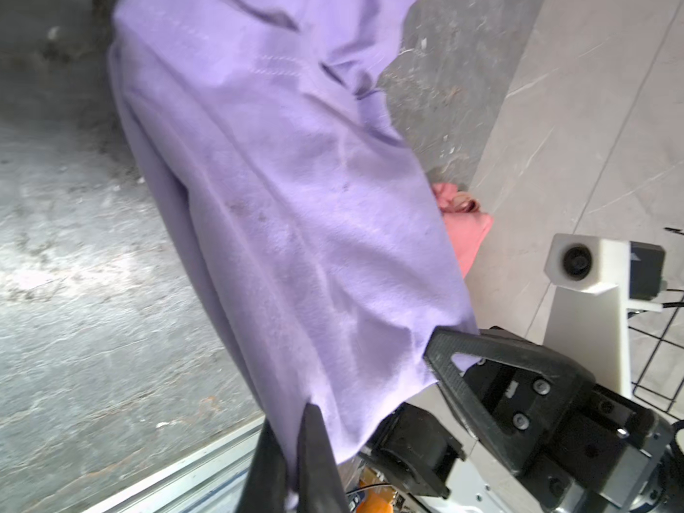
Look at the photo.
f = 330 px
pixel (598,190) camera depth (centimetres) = 63.7
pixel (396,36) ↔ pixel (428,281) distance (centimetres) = 18.3
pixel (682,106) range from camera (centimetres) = 58.7
